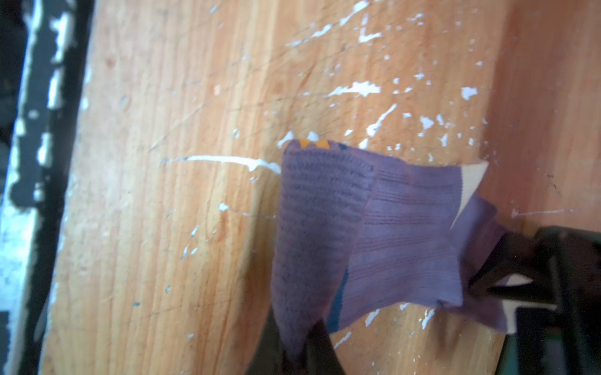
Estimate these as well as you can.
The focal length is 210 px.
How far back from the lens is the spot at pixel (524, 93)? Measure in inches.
Roughly 7.8 in.
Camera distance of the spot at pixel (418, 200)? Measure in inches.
That's 5.7 in.
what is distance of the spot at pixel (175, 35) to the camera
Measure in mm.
Approximately 88 mm.
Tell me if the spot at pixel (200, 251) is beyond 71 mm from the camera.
yep
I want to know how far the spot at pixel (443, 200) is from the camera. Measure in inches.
That's 6.2 in.
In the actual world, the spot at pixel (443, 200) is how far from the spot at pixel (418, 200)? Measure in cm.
Just about 3.0 cm.
